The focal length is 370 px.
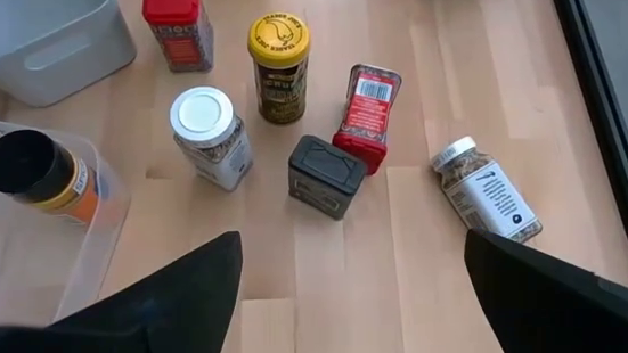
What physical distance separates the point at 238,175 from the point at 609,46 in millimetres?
1926

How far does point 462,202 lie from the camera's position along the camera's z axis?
0.344m

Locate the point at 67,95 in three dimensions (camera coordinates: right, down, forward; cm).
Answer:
(-24.9, -8.2, 37.5)

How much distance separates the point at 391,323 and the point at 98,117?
34.8 cm

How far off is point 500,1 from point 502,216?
0.991 feet

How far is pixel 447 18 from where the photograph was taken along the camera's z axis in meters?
0.450

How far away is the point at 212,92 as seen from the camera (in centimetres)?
27.2

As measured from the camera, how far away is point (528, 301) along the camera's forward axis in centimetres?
7.8

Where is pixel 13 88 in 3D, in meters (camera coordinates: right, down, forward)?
(-0.268, -0.079, 0.331)

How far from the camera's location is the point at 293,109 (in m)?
0.365

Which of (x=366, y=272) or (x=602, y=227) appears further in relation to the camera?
(x=602, y=227)

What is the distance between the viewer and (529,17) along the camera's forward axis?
46.0 cm

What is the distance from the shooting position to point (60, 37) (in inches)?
12.52

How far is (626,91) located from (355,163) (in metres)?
1.772

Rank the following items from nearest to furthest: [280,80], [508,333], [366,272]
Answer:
[508,333] → [280,80] → [366,272]

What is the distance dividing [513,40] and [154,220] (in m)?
0.451

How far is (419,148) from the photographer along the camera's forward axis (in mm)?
387

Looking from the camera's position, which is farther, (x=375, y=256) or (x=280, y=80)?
(x=375, y=256)

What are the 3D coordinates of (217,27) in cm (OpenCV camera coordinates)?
(-11.0, -16.8, 42.3)

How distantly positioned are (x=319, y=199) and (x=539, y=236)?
0.225 meters

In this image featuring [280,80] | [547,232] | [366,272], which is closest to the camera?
[280,80]

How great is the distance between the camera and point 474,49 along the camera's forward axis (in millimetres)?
436

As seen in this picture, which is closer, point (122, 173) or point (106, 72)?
point (122, 173)
